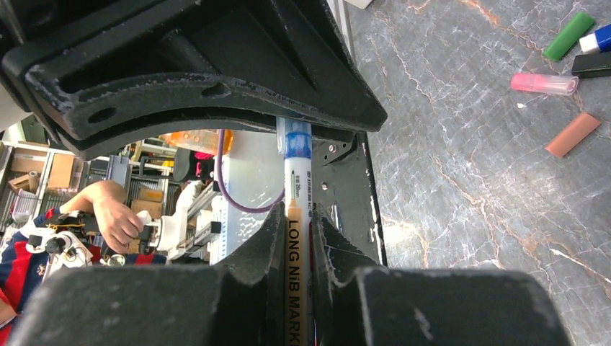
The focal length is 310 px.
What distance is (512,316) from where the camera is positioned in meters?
0.031

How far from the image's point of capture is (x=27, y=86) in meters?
0.074

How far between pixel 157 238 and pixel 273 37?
960 millimetres

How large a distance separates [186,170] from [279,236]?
7.997 feet

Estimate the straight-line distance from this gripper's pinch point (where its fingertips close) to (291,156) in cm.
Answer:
3.3

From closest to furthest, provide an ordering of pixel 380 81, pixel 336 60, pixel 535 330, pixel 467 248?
pixel 535 330 < pixel 336 60 < pixel 467 248 < pixel 380 81

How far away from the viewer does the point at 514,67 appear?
0.817ft

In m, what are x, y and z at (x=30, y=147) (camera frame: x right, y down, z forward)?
(-2.607, -0.254, 2.944)

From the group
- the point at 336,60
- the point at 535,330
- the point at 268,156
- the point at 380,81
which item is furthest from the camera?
the point at 268,156

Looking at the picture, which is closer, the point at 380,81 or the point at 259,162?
the point at 380,81

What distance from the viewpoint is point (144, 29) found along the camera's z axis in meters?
0.081

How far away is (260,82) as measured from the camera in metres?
0.111

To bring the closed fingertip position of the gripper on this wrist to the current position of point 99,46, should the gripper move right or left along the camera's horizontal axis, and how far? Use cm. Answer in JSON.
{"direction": "left", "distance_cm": 4.8}

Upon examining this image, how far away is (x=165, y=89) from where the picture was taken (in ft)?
0.285

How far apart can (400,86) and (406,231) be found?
16.0cm

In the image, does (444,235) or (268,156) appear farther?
(268,156)

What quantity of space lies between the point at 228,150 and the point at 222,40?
2.373ft

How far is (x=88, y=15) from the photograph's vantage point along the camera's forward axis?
78mm

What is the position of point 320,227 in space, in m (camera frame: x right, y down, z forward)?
(0.006, 0.018, 0.108)

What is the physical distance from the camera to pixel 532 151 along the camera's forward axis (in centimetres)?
22.9

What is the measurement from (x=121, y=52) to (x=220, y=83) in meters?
0.028

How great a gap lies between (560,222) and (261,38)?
226mm

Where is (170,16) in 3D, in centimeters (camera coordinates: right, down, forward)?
(-3.7, -4.3, 8.5)

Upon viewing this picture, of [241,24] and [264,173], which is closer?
[241,24]

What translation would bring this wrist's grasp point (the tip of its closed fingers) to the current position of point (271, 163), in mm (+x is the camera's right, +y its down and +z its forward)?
(-58, -37, 437)

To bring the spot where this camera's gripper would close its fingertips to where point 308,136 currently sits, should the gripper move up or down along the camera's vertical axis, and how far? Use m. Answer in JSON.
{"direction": "up", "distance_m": 0.033}

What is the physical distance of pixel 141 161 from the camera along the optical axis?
356.5 cm
